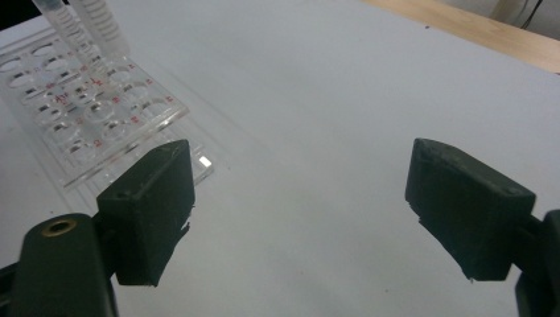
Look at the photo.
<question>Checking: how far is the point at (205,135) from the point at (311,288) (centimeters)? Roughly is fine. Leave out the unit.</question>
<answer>15</answer>
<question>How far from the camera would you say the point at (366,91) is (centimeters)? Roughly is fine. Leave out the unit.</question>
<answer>28</answer>
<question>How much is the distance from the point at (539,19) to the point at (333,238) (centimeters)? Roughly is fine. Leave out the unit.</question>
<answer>199</answer>
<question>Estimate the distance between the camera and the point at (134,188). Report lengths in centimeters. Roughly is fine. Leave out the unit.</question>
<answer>7</answer>
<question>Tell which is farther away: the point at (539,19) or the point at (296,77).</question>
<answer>point at (539,19)</answer>
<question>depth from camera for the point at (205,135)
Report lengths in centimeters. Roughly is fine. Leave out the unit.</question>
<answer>25</answer>
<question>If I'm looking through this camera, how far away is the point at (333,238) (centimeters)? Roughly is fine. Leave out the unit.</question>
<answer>20</answer>
